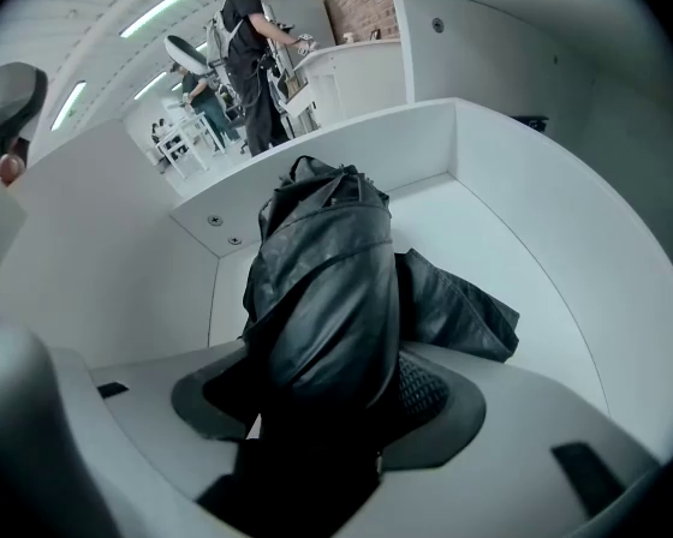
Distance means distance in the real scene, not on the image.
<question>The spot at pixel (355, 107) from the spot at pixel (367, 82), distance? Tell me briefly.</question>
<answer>About 0.3 ft apart.</answer>
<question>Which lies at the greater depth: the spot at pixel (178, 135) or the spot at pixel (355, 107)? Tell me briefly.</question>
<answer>The spot at pixel (178, 135), I'd say.</answer>
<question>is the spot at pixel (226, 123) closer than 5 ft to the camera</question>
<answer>no</answer>
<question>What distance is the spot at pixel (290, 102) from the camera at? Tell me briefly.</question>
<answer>It's 3.2 ft away.</answer>
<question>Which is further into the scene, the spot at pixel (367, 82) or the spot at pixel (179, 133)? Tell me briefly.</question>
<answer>The spot at pixel (179, 133).</answer>
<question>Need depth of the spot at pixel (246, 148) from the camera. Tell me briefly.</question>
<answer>About 6.6 ft from the camera.</answer>
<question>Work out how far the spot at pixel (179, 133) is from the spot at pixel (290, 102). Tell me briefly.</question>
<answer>6.6 ft or so.</answer>
